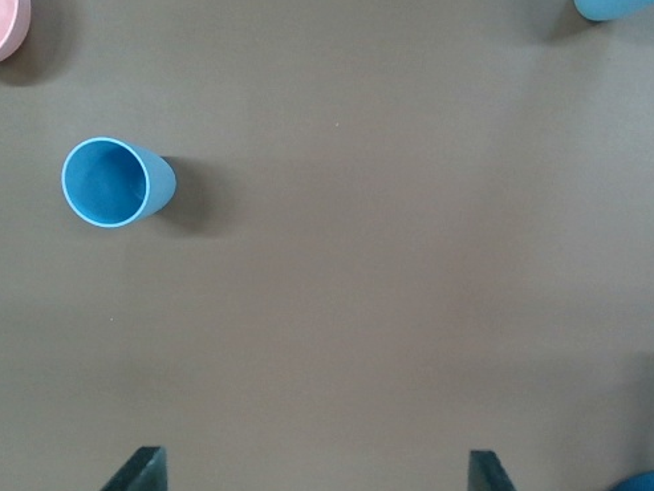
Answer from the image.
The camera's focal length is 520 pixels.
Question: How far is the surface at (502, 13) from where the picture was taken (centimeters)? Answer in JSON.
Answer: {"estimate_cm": 52.7}

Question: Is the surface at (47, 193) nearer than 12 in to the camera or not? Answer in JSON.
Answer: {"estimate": false}

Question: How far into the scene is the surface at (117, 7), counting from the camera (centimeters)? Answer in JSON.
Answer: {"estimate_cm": 55.3}

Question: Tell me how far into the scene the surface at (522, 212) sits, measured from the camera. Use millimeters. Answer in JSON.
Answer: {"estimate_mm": 551}

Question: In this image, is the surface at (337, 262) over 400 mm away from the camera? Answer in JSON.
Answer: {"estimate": true}

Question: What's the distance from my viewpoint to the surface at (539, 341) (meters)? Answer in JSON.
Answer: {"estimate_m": 0.568}

